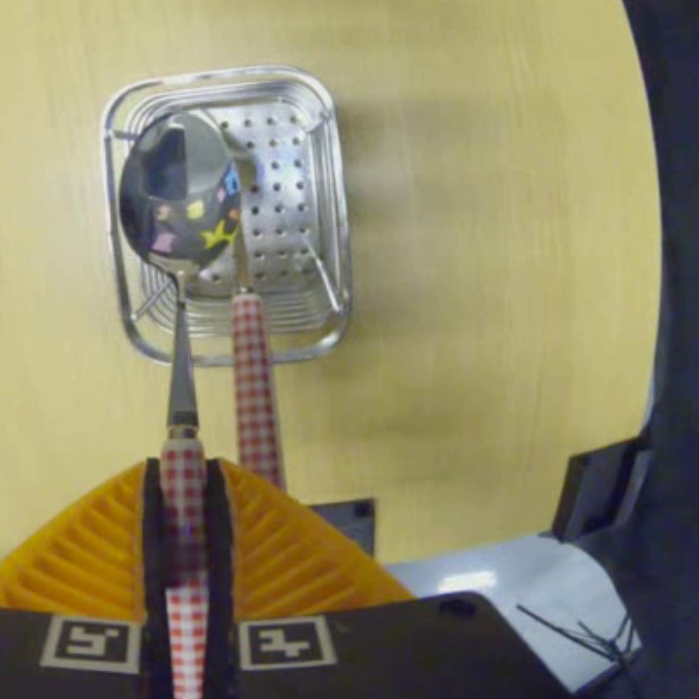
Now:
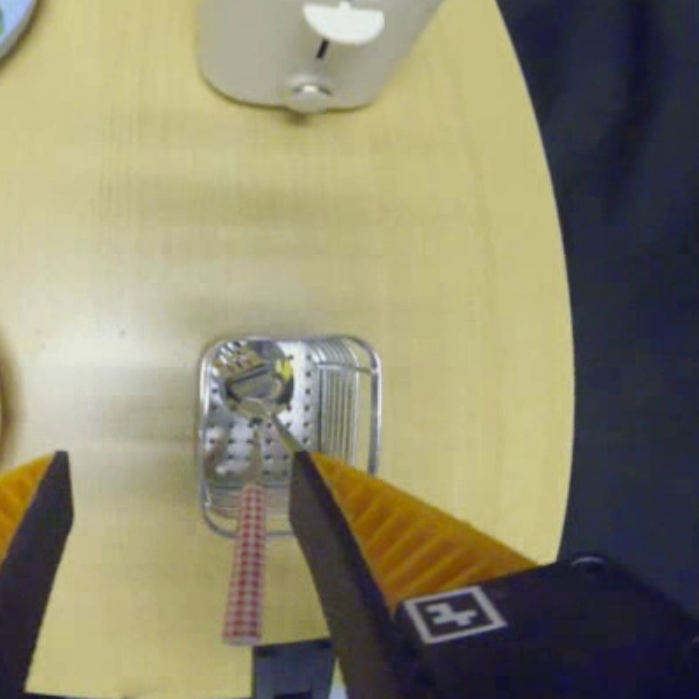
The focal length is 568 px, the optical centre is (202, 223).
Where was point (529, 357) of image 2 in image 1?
[589, 122]
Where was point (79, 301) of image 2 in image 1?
[33, 95]
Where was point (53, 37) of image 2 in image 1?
out of view
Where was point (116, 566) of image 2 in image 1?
[118, 395]
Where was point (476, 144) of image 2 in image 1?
out of view
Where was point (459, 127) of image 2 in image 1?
out of view
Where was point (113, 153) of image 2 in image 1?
out of view
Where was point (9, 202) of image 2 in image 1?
out of view
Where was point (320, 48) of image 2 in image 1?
out of view
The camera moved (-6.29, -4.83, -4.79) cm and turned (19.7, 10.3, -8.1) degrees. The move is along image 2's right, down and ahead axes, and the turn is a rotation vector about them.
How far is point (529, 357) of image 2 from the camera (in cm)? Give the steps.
In image 1: (589, 122)
Lens distortion: too large to triangulate
Depth by eye ≈ 33.0 cm
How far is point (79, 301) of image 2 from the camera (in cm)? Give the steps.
In image 1: (33, 95)
Lens distortion: too large to triangulate
Depth by eye ≈ 32.2 cm
